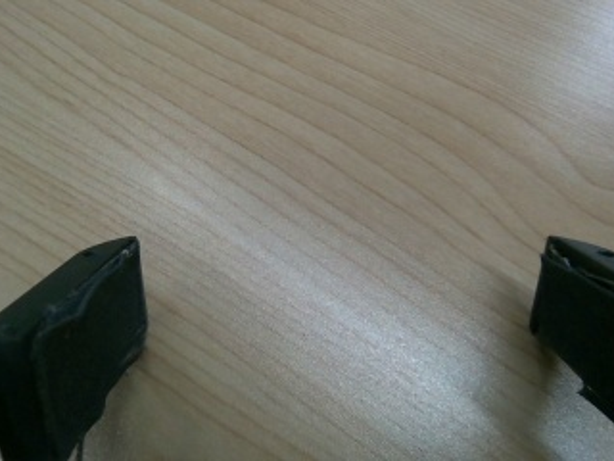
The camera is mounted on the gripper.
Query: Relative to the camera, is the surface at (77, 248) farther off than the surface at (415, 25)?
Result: No
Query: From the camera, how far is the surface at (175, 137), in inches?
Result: 4.9in
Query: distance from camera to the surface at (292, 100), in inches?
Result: 5.1in
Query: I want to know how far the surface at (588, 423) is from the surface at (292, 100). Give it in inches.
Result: 4.4in
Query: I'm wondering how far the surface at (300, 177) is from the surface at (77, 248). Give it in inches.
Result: 2.4in
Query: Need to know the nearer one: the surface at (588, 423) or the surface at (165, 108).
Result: The surface at (588, 423)
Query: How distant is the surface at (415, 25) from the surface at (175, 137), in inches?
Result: 3.6in
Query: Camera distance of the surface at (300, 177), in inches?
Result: 4.6in
